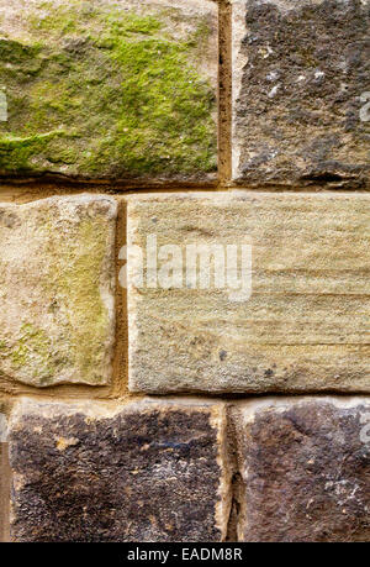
> real length of the sandstone block at (x=119, y=471)? (Unit: m) Just the number.
0.32
> How far off is the sandstone block at (x=119, y=471) from whoever took this picture? (Unit: m) Just the number.
1.21
